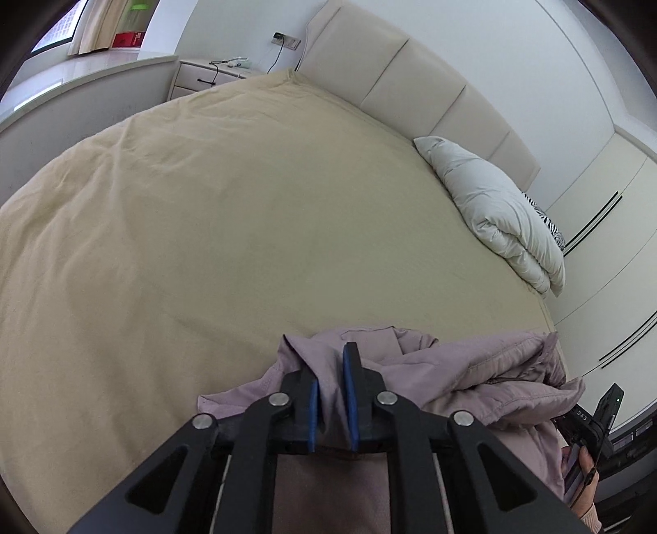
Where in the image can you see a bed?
(205, 226)

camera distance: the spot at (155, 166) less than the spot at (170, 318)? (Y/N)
N.

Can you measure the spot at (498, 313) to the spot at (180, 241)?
About 60 cm.

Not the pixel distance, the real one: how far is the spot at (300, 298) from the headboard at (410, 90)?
About 138 cm.

